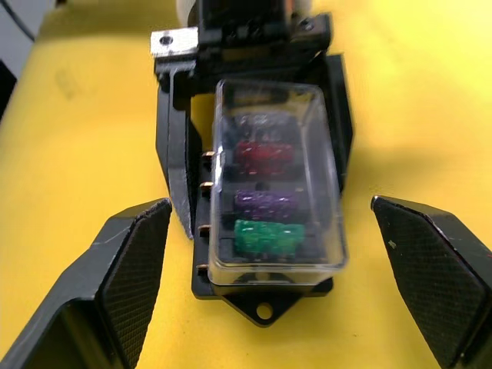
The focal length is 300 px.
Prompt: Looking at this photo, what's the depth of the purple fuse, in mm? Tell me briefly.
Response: It's 101 millimeters away.

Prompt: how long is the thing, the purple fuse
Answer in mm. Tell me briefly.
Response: 21 millimeters.

